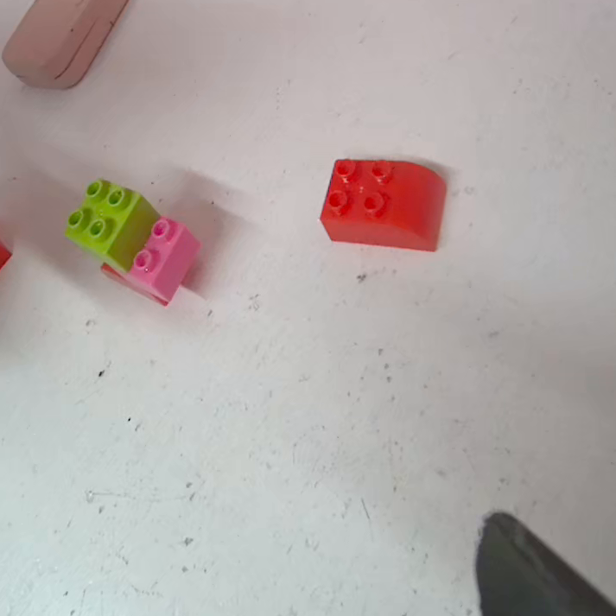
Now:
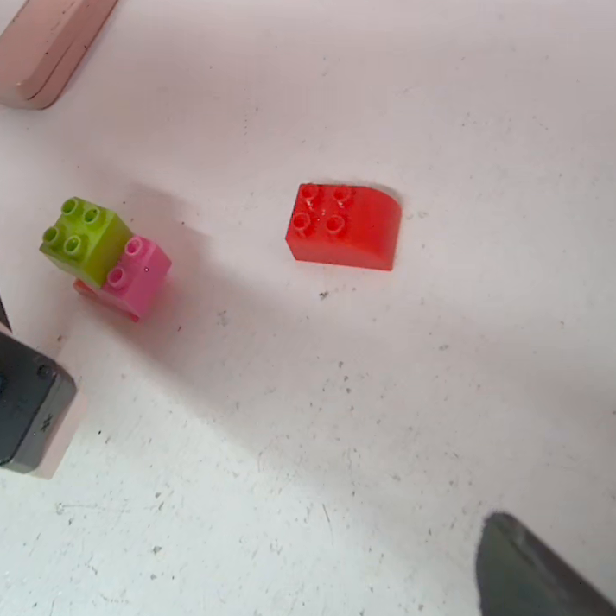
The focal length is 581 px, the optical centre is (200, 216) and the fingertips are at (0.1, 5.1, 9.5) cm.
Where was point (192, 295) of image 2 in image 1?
[222, 278]
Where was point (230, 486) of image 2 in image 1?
[263, 478]
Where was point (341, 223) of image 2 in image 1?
[380, 200]
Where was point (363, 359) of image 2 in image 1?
[405, 346]
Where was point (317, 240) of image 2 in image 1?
[354, 219]
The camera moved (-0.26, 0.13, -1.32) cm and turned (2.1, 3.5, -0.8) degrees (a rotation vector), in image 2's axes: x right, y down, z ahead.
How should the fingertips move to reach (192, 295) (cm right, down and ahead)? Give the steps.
Same point in image 1: (222, 278)
Lens distortion: small
Corrected for the turn = (222, 278) rotated by (-2.1, -3.5, 0.8) degrees = (185, 300)
Disparity in x = 185 - 192 = -7 px, too small to triangulate
Depth: about 31.5 cm
Right of the camera: about -0.5 cm
Down from the camera: about 4.0 cm
From the fingertips = (right, down, depth) - fingertips = (-0.5, 4.0, 31.5) - (0.1, 5.1, 9.5) = (-0.6, -1.1, 22.0) cm
Between the fingers? no
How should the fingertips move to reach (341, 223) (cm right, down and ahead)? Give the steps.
Same point in image 1: (380, 200)
Lens distortion: small
Corrected for the turn = (380, 200) rotated by (-2.1, -3.5, 0.8) degrees = (342, 224)
Disparity in x = 342 - 341 = 1 px, too small to triangulate
Depth: about 27.2 cm
Right of the camera = (x - centre x) * depth / focal length = (341 - 200) * 27.2 / 581 = 6.6 cm
Down from the camera = (y - centre y) * depth / focal length = (223 - 216) * 27.2 / 581 = 0.3 cm
From the fingertips = (right, down, depth) - fingertips = (6.6, 0.3, 27.2) - (0.1, 5.1, 9.5) = (6.5, -4.8, 17.7) cm
Between the fingers? no
